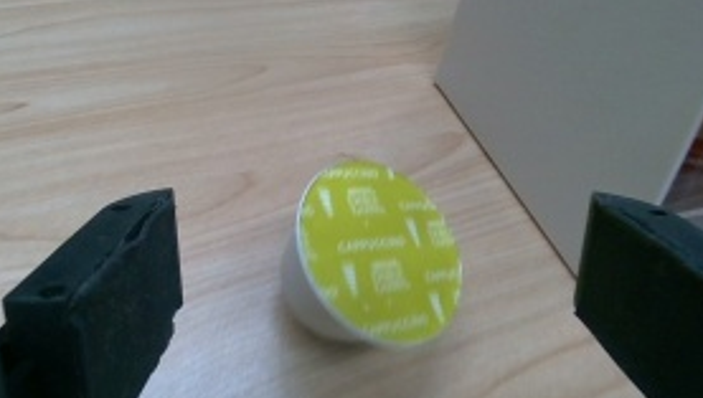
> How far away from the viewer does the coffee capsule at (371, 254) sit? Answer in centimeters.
Somewhere near 15.1cm.
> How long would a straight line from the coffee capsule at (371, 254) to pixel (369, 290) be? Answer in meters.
0.010m
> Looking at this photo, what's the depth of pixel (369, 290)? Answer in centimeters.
14.5cm from the camera.
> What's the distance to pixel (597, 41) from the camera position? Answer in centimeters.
Maybe 16.8cm.
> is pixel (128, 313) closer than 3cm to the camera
nope
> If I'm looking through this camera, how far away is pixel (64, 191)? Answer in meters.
It's 0.185m away.
